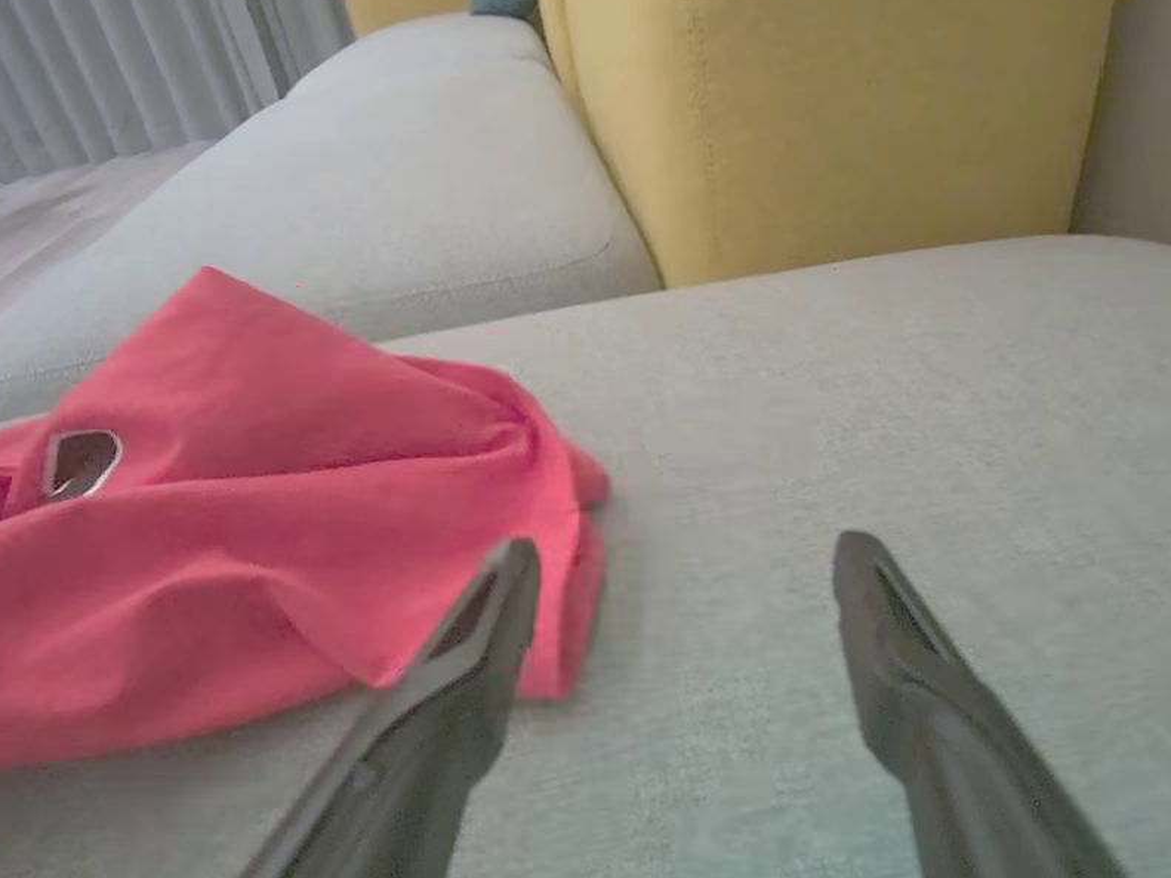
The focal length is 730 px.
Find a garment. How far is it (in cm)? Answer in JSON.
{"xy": [173, 604], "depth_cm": 16.9}
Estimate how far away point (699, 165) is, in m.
0.498
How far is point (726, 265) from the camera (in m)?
0.533
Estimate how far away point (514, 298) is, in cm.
55.8
